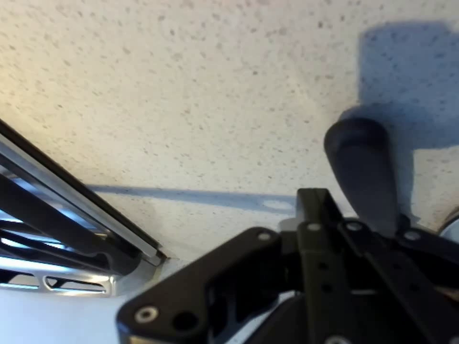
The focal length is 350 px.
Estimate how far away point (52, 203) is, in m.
0.282
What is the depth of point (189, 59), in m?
0.152
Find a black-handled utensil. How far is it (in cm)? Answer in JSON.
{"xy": [365, 162], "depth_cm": 16.6}
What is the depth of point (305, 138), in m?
0.185
